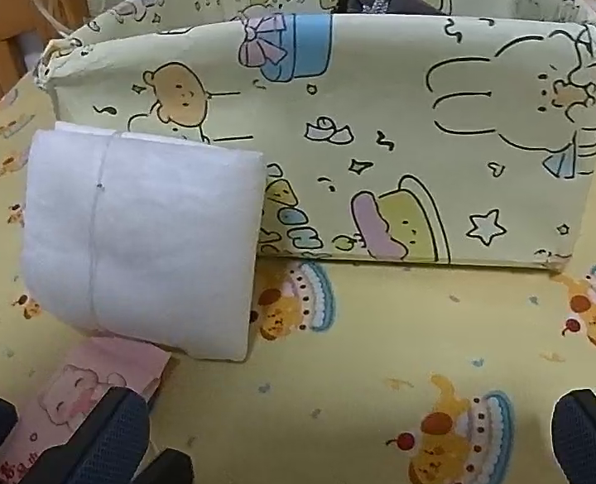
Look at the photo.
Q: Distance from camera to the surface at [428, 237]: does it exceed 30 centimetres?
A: no
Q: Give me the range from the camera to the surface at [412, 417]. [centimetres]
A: The camera is 14.9 centimetres from the surface at [412, 417].
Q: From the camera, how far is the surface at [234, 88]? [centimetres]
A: Somewhere near 15.7 centimetres.
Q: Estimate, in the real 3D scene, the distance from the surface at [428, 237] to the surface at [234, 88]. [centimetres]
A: Roughly 8.5 centimetres.
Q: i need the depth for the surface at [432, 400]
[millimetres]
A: The surface at [432, 400] sits about 152 millimetres away.
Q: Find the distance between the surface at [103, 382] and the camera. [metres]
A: About 0.164 metres.
